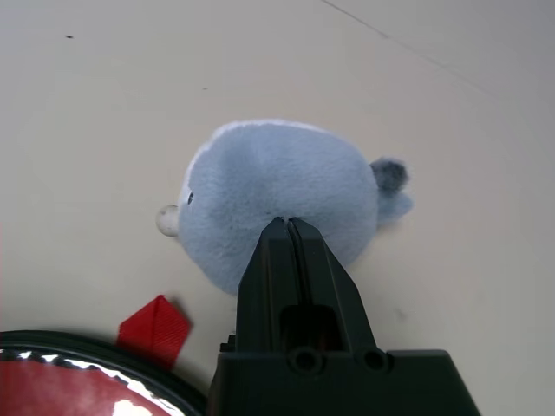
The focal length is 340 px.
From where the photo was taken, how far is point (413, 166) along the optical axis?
20.6 cm

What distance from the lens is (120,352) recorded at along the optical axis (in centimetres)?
14.1

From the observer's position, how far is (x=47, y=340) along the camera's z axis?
136mm

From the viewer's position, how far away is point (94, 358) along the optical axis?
135 millimetres

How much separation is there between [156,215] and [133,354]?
2.53 inches

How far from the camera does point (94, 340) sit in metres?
0.143

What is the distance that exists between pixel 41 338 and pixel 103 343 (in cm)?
2.3

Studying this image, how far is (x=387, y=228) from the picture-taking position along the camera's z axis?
0.189m

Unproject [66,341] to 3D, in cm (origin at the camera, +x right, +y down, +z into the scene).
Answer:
(-8.4, 5.4, 13.8)

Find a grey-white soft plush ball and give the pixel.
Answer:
(285, 194)

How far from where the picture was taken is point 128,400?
5.23 inches

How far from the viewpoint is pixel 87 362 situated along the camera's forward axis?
13.4 centimetres

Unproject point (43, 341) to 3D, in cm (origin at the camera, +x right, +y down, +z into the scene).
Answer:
(-9.2, 5.3, 13.6)

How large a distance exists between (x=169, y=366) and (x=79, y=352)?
0.036 meters
